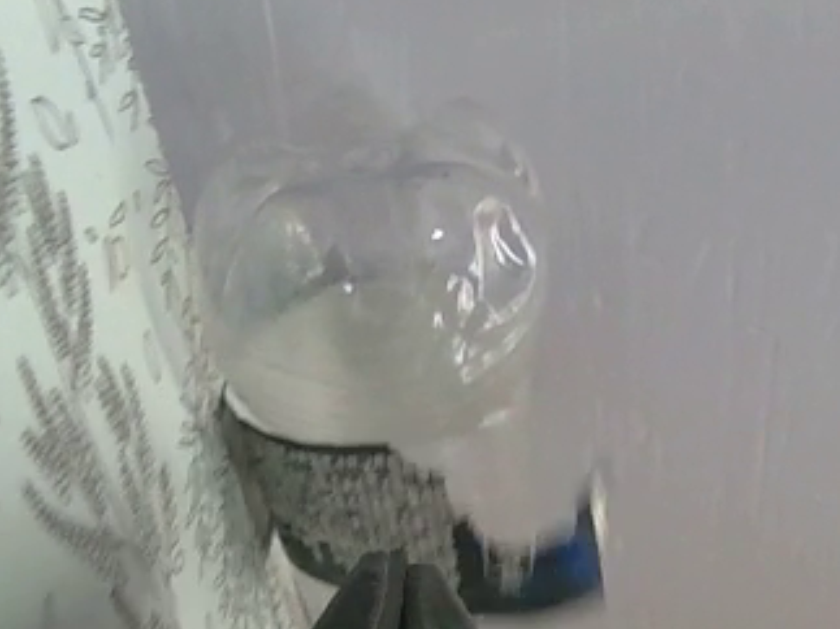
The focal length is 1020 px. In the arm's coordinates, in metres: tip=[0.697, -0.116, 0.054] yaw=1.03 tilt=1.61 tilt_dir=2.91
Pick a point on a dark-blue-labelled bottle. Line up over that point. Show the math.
Dark-blue-labelled bottle: at (373, 310)
Going straight down, the gripper lands at: (161, 610)
Error right in the image ≈ -0.019 m, ignoring height (the point only appears right of the landing spot because of the viewpoint)
Error up in the image ≈ 0.054 m
Image right, in the arm's axes = (cos(yaw), sin(yaw)) = (cos(1.03), sin(1.03)) = (0.515, 0.857)
Image up, in the arm's axes = (-sin(yaw), cos(yaw)) = (-0.857, 0.515)
Move = error right × image right + error up × image up = -0.019 × (0.515, 0.857) + 0.054 × (-0.857, 0.515) = (-0.056, 0.012) m
Target = tip + move = (0.697, -0.116) + (-0.056, 0.012) = (0.641, -0.104) m
Length of the move = √((-0.056)² + 0.012²) = 0.057 m
Lined up before moving (within 0.02 m)? 0.057 ≥ 0.02, so no
